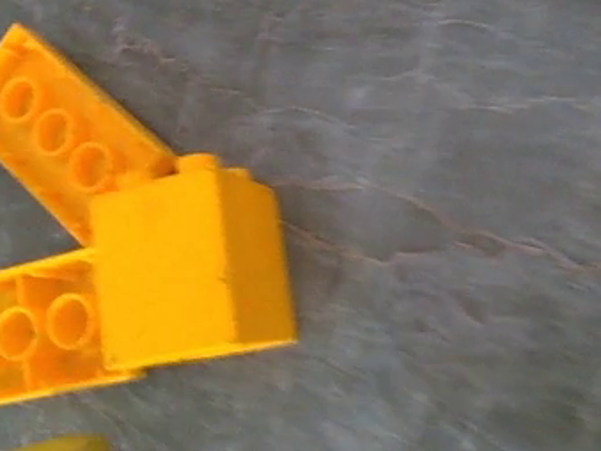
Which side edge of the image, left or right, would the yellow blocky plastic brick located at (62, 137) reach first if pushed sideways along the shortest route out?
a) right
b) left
b
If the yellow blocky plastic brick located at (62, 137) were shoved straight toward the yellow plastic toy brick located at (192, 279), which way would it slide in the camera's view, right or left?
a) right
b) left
a
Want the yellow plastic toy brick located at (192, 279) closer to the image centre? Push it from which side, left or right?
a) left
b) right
a
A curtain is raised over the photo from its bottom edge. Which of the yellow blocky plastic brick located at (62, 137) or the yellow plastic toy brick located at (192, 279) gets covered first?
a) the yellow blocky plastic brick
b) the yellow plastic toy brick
b
